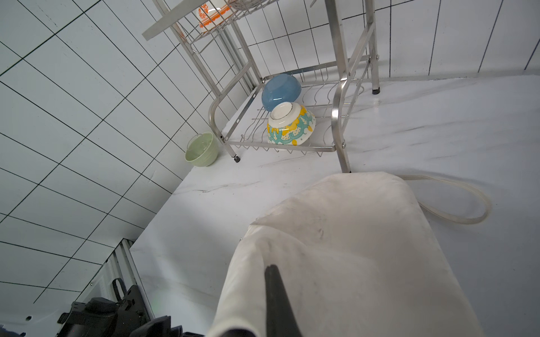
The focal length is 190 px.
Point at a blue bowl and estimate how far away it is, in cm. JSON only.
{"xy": [282, 90], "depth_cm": 48.3}
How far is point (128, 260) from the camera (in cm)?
55.4
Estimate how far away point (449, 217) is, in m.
0.26
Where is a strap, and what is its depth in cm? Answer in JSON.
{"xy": [456, 219], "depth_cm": 25.7}
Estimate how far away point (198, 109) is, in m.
0.70
